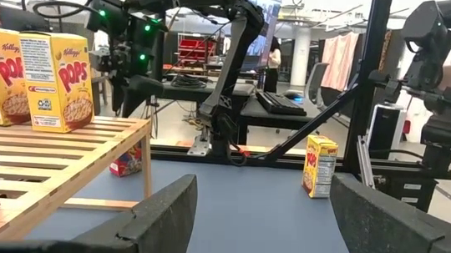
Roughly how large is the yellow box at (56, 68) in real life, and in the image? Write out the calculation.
Actual size ~ 12.0 cm
Opposite edges: (52, 33), (64, 132)
Size in pixels = sqrt((64 - 52)**2 + (132 - 33)**2) = 100 px
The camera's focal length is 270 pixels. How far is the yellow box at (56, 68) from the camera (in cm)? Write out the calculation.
Distance from the camera = focal length * actual size / size in pixels = 270 * 12.0 / 100 = 32.4 cm
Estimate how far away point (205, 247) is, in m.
0.411
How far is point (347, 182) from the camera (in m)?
0.094
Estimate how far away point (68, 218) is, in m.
0.453
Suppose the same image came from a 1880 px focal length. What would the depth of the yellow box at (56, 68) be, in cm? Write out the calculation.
Distance from the camera = focal length * actual size / size in pixels = 1880 * 12.0 / 100 = 225.6 cm
